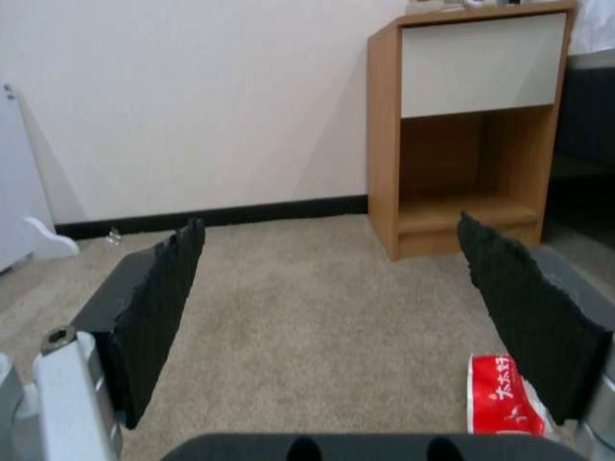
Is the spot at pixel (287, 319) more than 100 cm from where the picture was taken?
no

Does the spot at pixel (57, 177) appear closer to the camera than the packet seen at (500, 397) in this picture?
no

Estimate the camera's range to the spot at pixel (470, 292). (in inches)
26.6 in

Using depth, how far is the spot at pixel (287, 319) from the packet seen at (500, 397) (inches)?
15.0 in

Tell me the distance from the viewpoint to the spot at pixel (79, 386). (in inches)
2.5 in

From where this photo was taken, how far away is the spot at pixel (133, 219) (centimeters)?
109.0 cm

